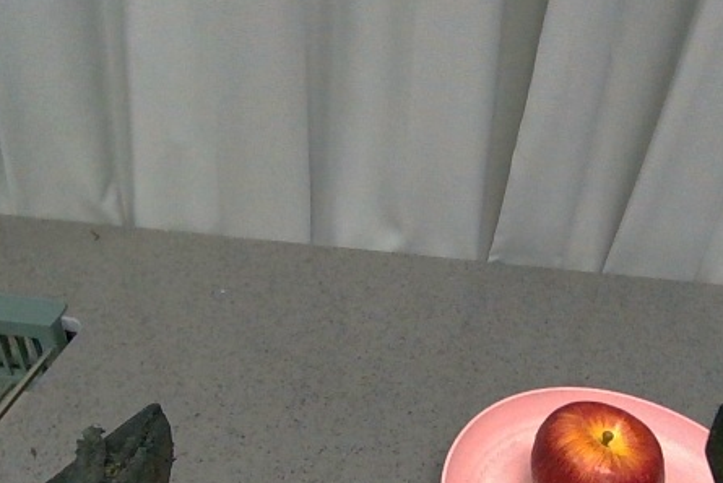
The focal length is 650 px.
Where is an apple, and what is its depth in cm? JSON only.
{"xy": [595, 472], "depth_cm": 37.3}
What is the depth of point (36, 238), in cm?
71.8
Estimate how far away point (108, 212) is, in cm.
75.3
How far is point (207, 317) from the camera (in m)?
0.607
